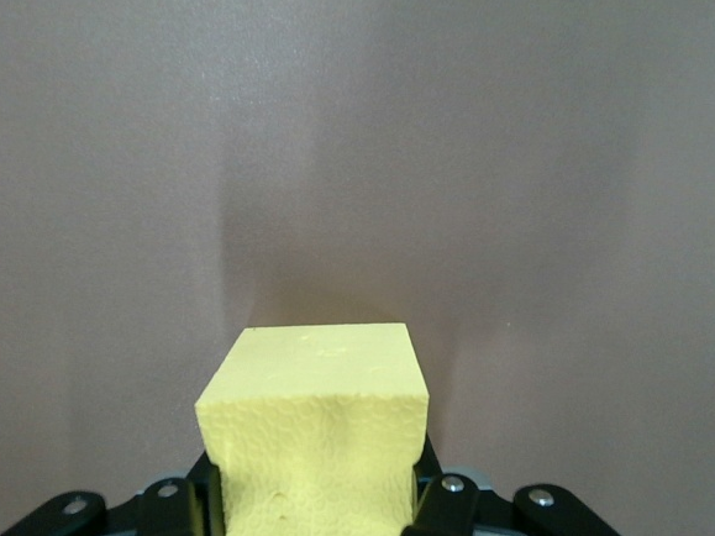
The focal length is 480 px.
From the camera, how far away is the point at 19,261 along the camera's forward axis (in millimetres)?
174

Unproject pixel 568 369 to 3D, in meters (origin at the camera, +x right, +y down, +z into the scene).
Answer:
(0.082, 0.039, 0.185)

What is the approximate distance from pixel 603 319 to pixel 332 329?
0.338 feet

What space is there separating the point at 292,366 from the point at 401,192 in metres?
0.074

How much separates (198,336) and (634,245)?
6.56 inches

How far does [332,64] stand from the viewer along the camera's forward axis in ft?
0.538

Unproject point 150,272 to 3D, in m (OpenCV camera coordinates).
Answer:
(-0.077, 0.002, 0.176)

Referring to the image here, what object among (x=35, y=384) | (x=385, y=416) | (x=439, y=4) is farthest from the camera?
(x=35, y=384)

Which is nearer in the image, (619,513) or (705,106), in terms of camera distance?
(705,106)

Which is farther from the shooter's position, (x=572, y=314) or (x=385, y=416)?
(x=572, y=314)

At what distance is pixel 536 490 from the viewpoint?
10.9 cm

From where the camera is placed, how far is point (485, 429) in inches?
7.43

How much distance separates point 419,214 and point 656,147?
8.9 centimetres

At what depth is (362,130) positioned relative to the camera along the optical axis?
6.62 inches

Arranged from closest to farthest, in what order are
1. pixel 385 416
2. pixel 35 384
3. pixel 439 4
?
pixel 385 416, pixel 439 4, pixel 35 384

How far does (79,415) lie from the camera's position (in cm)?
18.5

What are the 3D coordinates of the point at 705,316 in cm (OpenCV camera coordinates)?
(13.3, 1.9, 18.2)

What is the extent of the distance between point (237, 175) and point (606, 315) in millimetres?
147

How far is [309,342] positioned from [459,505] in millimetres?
71

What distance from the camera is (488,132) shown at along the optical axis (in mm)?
169

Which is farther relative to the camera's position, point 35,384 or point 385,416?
point 35,384

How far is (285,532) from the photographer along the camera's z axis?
0.122 metres

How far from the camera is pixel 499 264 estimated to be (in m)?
0.178
